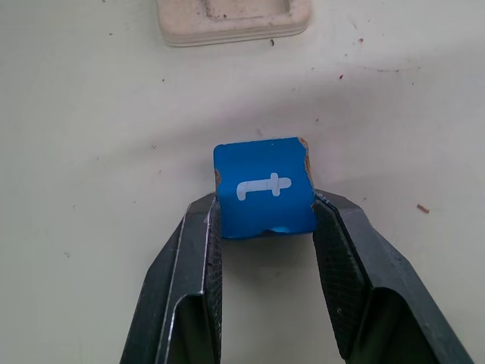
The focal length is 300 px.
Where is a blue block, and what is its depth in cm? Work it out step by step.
Position in the image: (265, 187)
Edges: (217, 193), (311, 183)
Apparent size = √((311 − 217)² + (193 − 183)²) = 95 px
Physical size ≈ 3.0 cm
Distance = focal length × physical size / apparent size = 300 × 3.0 / 95 = 9.5 cm
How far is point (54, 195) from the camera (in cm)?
10.7
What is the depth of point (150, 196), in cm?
10.8
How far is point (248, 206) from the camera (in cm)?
9.3
